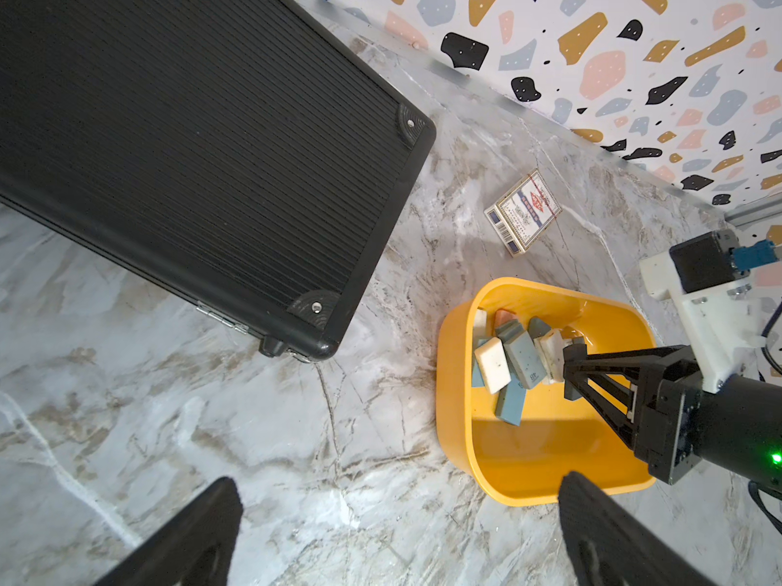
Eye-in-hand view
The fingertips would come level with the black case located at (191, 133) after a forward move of 15.1 cm.
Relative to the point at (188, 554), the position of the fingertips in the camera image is higher.
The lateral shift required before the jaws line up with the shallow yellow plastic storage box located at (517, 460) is 11.3 cm to the right.
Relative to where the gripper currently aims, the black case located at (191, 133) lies 12.1 cm to the left and 8.5 cm up.
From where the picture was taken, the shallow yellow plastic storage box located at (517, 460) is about 31.7 cm away.
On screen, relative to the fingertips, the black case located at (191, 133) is higher.
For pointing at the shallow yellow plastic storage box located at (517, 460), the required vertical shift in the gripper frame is down.
